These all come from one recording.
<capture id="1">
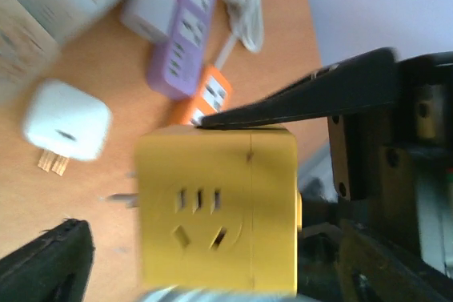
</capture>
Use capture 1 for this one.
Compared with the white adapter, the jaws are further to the right in the image.
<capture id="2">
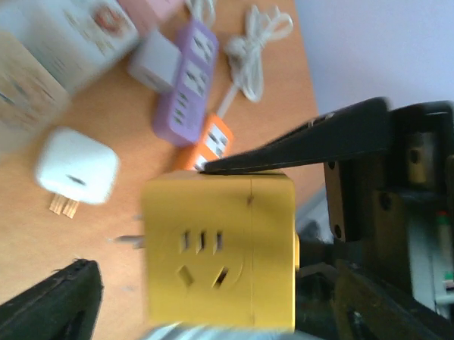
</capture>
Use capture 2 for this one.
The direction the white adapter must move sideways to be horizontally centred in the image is right.
